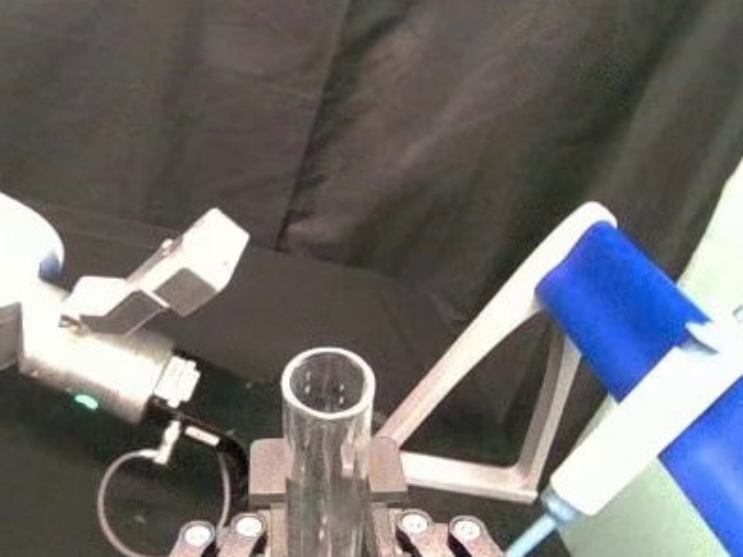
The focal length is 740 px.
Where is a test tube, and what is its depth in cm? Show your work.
Pixel: (326, 381)
Endpoints: (286, 479), (365, 479)
Size in pixels = 365 − 286 = 79 px
Physical size ≈ 1.7 cm
Depth = focal length × physical size / size in pixels = 740 × 1.7 / 79 = 15.9 cm
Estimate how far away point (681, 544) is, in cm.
84.3
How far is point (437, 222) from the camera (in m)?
0.901
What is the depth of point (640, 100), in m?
0.833
